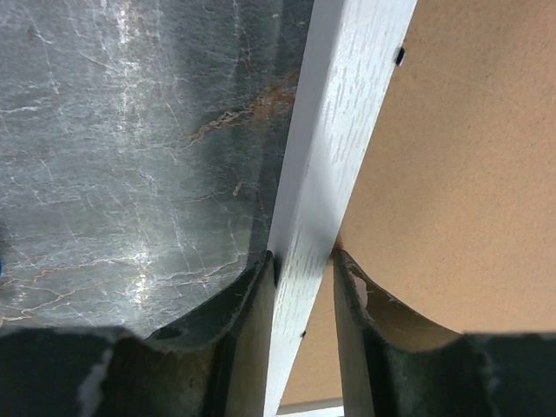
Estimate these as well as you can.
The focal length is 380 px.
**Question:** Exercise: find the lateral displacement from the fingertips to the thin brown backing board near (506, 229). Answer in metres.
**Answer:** right by 0.095

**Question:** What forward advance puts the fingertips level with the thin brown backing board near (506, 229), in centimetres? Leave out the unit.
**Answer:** 2.3

